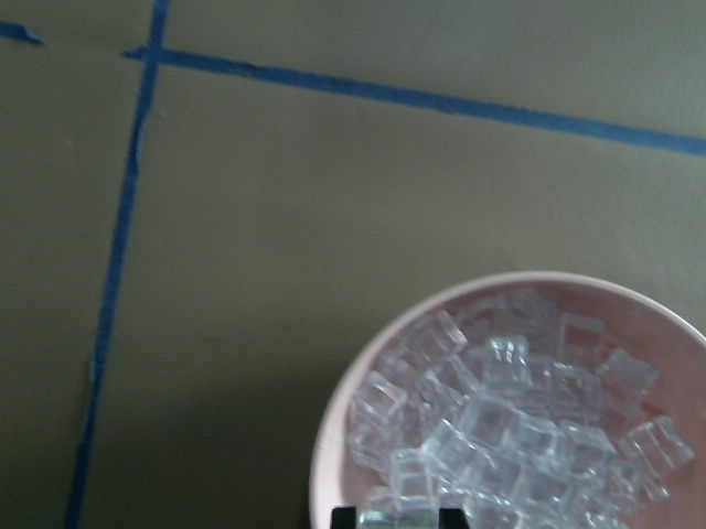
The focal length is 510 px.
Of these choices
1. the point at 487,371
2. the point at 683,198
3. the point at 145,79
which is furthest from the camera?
the point at 145,79

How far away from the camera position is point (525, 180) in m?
0.332

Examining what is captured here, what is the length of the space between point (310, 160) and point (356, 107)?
47mm

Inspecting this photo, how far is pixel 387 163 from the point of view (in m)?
0.338

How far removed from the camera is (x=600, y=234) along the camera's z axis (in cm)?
32.9

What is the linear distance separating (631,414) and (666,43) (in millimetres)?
237

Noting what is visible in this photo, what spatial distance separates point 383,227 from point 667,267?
0.184 metres

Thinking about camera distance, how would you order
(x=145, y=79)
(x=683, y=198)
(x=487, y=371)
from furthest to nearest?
1. (x=145, y=79)
2. (x=683, y=198)
3. (x=487, y=371)

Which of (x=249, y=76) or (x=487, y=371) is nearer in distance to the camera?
(x=487, y=371)

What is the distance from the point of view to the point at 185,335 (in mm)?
345

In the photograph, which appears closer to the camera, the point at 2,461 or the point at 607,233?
the point at 607,233

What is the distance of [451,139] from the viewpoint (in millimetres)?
336

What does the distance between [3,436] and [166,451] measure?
0.116m

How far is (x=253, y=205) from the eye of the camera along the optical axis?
34.3 cm

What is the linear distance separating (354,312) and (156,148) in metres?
0.175

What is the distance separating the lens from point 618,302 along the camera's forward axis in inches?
10.19

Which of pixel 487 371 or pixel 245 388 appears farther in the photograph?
pixel 245 388

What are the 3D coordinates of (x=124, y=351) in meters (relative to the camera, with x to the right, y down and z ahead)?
(-0.157, 0.060, 0.348)

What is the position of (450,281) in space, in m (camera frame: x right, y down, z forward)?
(0.063, 0.012, 0.335)

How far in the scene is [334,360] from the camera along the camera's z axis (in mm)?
339

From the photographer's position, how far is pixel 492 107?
1.093 ft

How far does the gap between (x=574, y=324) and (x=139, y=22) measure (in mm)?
338

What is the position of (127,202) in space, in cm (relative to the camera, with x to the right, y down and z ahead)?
(-15.5, -4.1, 34.8)
